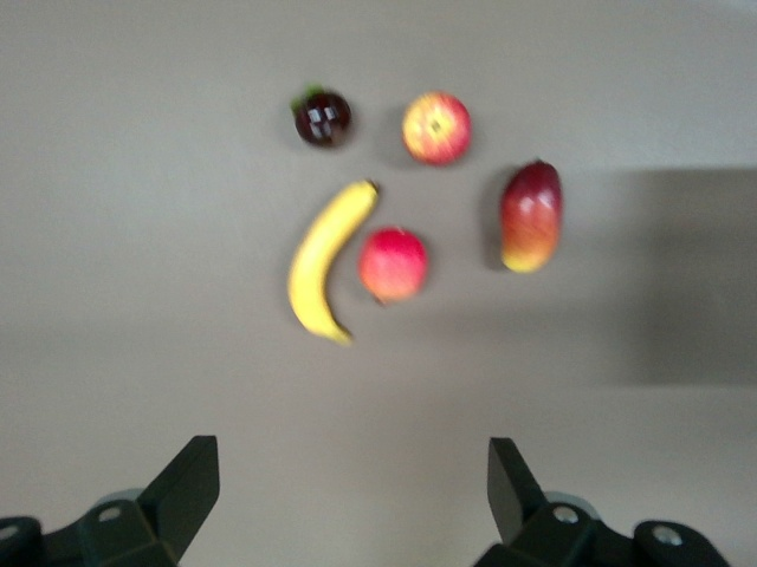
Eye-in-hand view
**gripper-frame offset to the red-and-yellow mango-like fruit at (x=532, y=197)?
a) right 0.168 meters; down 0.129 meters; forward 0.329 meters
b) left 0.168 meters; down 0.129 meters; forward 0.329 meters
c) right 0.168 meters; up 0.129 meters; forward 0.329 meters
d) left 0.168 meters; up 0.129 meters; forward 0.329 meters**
c) right 0.168 meters; up 0.129 meters; forward 0.329 meters

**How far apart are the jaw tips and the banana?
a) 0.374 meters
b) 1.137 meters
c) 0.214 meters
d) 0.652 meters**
a) 0.374 meters

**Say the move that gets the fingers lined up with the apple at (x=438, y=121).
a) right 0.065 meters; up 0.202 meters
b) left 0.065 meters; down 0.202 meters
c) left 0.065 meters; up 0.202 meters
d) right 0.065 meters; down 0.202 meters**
a) right 0.065 meters; up 0.202 meters

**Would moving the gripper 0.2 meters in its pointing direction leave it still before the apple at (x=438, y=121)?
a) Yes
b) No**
a) Yes

